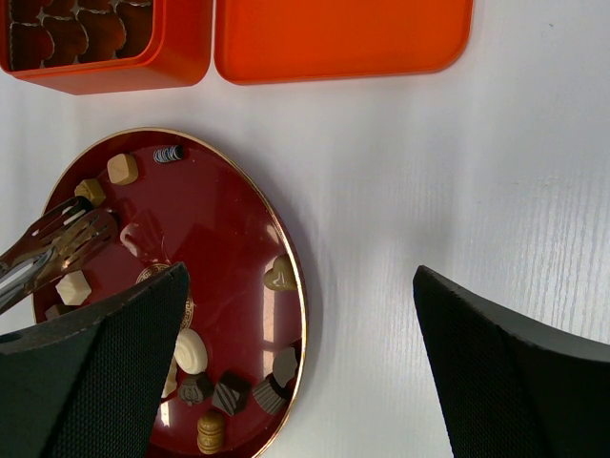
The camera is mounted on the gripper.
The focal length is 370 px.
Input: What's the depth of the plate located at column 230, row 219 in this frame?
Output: Around 30.2 cm
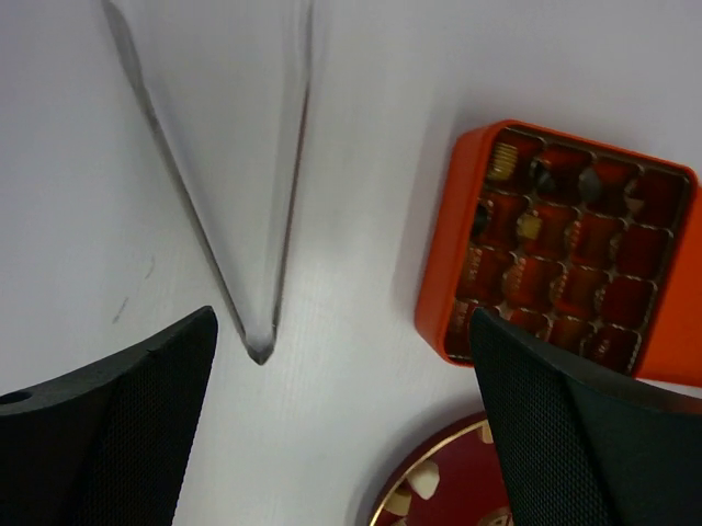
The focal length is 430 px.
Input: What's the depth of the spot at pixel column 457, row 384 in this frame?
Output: Around 39.0 cm
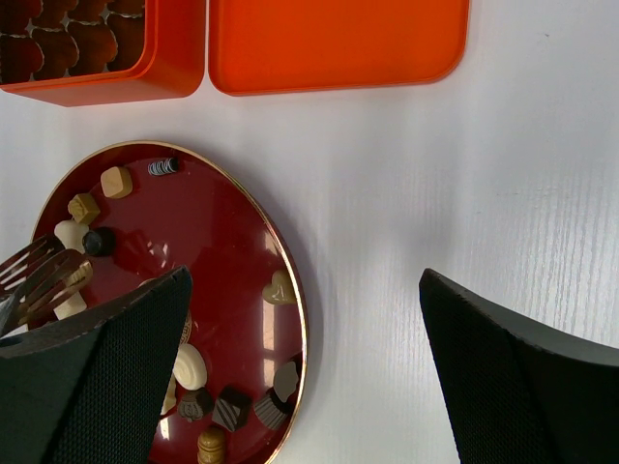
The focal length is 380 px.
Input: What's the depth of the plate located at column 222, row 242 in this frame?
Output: Around 30.4 cm
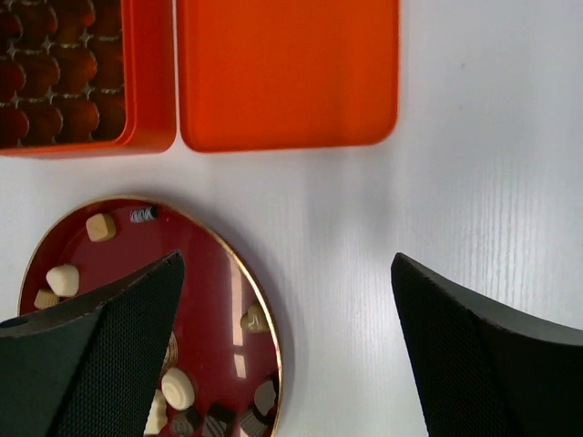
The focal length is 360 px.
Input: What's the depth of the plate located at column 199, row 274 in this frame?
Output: Around 32.9 cm
